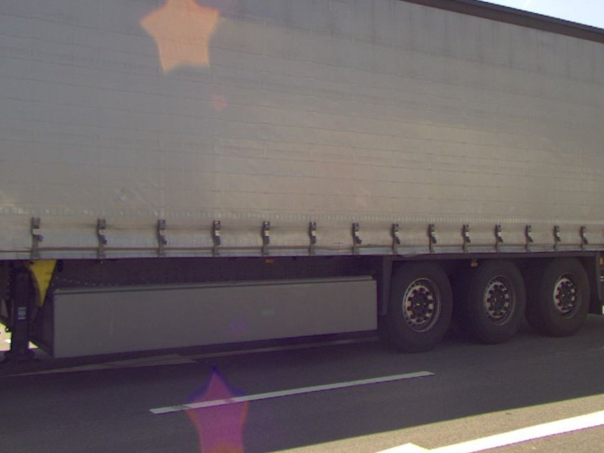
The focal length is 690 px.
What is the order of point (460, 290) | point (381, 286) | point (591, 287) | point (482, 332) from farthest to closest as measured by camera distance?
1. point (591, 287)
2. point (482, 332)
3. point (460, 290)
4. point (381, 286)

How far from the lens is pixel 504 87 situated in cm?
872

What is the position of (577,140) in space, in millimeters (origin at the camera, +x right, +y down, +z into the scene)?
(3650, -1117, 9652)

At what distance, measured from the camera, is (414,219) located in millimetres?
7894

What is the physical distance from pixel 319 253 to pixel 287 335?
4.34 ft

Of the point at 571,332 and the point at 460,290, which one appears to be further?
the point at 571,332

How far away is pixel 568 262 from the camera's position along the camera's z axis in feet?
31.5

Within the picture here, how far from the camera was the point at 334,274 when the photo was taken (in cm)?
720

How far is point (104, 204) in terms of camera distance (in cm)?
575

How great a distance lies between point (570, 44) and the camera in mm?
9533

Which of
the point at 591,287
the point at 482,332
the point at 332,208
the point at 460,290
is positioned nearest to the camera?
the point at 332,208

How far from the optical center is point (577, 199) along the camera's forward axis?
9629mm

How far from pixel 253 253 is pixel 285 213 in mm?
538

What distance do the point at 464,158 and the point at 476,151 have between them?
0.72 ft

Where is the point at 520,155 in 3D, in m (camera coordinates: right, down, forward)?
(2.70, -0.85, 8.95)

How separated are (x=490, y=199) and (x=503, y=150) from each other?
0.65 m

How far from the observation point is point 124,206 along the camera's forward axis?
19.2 feet

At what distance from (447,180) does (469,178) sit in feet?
1.20

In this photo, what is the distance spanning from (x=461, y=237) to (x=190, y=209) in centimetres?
356

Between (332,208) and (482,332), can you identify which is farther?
(482,332)

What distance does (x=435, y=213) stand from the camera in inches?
320

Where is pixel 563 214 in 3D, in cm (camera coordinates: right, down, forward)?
(342, -15, 953)
